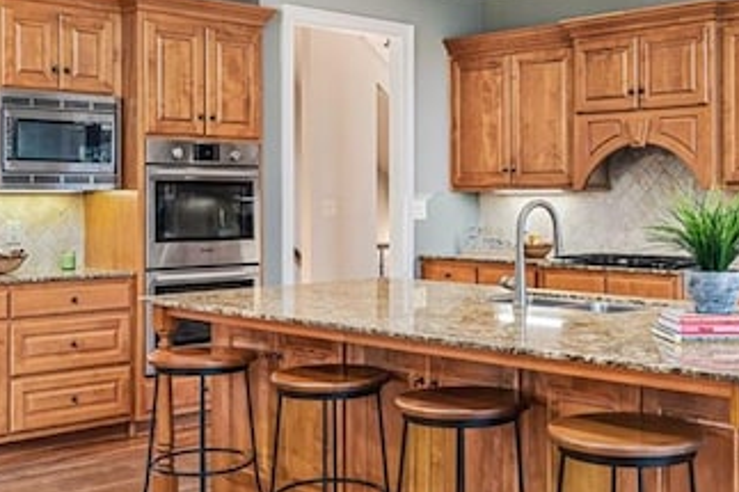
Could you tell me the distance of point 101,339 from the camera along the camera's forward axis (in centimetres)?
565

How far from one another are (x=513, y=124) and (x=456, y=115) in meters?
0.51

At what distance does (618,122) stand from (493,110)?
40.6 inches

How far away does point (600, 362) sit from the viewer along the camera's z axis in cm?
258

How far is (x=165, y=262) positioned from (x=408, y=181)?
1.81 metres

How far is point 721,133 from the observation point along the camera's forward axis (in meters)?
5.62

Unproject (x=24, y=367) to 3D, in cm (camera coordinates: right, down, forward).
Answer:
(-172, 60, 538)

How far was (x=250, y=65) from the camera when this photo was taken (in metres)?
6.14

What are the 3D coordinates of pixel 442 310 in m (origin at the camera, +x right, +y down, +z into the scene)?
(0.26, 0.22, 3.62)

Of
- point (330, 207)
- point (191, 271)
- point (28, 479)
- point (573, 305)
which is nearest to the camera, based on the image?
point (573, 305)

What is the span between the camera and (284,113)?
6184 millimetres

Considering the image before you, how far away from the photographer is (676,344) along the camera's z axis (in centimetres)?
276

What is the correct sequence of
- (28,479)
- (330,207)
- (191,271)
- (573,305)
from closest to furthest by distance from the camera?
(573,305), (28,479), (191,271), (330,207)

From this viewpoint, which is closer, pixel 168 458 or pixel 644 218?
pixel 168 458

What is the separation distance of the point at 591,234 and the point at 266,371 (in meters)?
3.19

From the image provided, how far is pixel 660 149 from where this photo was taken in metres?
6.24

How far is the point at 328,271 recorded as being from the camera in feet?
27.1

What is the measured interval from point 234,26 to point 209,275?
1.45m

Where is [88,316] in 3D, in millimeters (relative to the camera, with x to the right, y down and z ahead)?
(-1467, 367, 5593)

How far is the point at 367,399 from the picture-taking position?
12.2 feet

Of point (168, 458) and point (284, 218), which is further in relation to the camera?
point (284, 218)

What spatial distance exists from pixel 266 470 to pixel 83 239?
99.5 inches

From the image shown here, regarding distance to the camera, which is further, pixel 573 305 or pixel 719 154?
pixel 719 154
